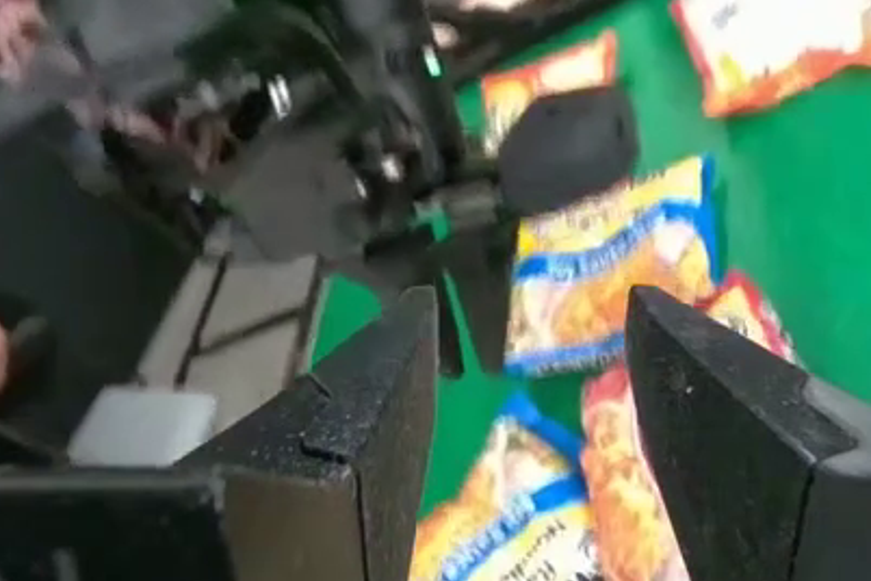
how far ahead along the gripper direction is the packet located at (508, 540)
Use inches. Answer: About 5.7 in, forward only.
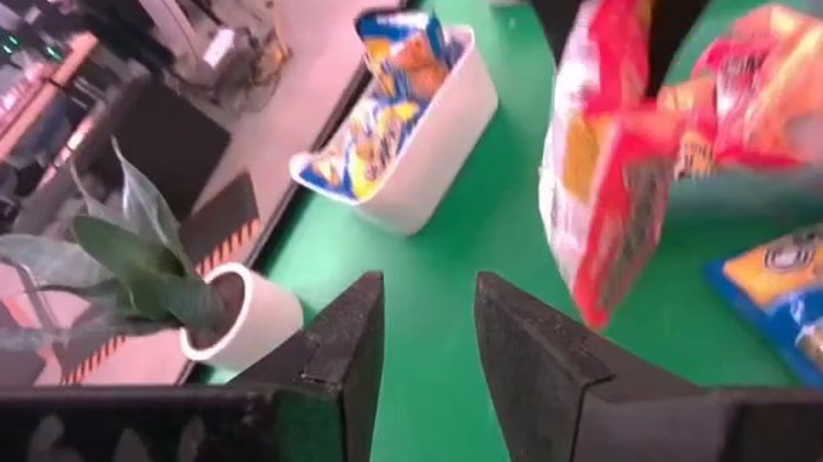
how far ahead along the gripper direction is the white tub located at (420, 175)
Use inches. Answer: About 11.9 in, forward only.
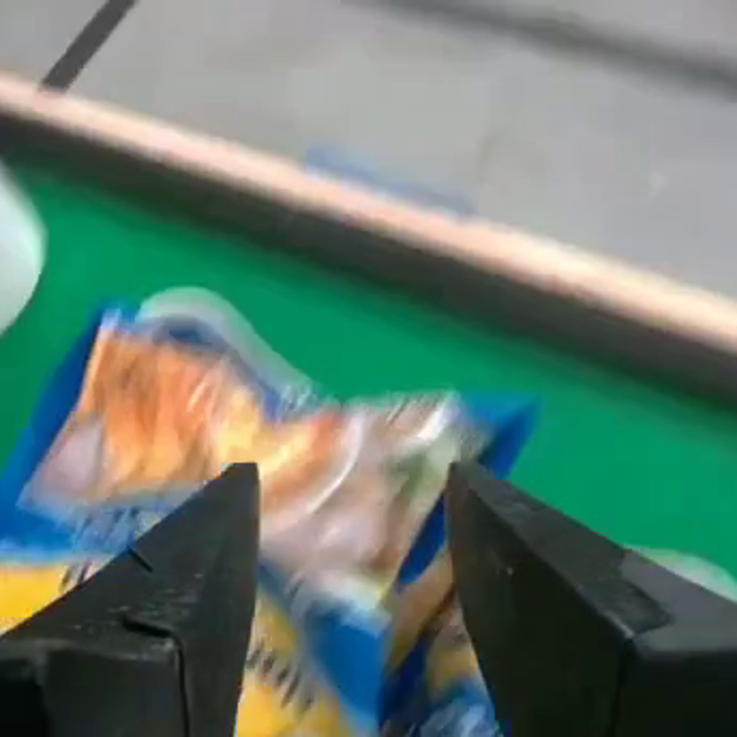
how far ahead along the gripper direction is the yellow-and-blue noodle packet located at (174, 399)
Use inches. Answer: About 4.2 in, forward only.
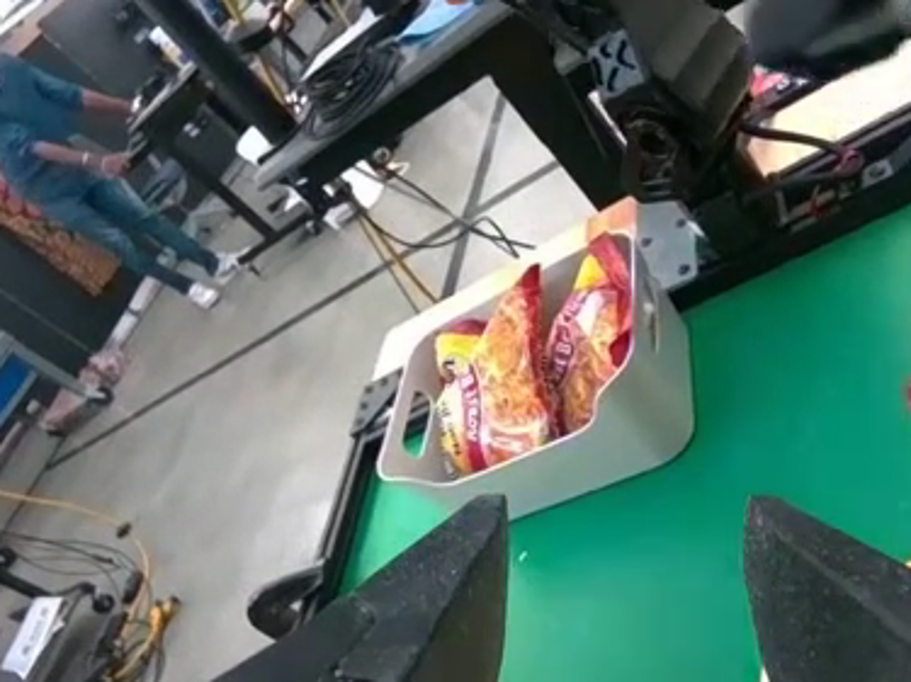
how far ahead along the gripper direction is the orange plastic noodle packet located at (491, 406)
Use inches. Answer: About 14.5 in, forward only.
